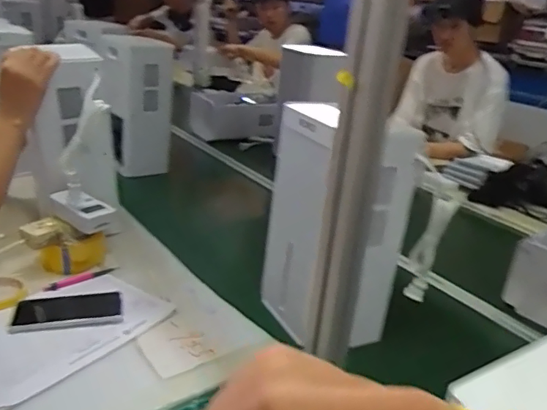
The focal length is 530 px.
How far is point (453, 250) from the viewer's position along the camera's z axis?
2.08 m

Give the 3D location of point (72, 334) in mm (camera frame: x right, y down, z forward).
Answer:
(-298, 192, 792)

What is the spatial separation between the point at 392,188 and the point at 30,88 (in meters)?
0.62

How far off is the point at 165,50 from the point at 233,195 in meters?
0.45

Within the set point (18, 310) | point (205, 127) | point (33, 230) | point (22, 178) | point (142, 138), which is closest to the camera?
point (18, 310)

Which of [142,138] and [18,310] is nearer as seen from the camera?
[18,310]

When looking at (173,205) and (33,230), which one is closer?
(33,230)

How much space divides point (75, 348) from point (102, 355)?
1.55 inches

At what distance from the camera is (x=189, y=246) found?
59.70 inches

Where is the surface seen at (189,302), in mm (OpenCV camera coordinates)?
(-140, 163, 885)

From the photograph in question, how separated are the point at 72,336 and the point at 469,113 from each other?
1636 mm

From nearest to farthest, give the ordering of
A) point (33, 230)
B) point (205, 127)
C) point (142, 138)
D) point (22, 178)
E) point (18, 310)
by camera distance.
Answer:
point (18, 310) < point (33, 230) < point (22, 178) < point (142, 138) < point (205, 127)

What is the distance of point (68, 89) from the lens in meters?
0.96

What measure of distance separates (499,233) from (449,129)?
437 mm

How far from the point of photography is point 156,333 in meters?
0.81

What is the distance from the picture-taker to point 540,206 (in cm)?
149.1

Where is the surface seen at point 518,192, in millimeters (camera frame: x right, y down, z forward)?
(706, -35, 1522)

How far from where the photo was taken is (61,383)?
701 mm

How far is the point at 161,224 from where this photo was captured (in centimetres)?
152.9

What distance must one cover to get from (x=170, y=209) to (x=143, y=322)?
745 millimetres

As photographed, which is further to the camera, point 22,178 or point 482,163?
point 482,163

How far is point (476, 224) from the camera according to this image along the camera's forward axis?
6.558 ft

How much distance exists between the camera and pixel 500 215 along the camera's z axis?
4.747 feet
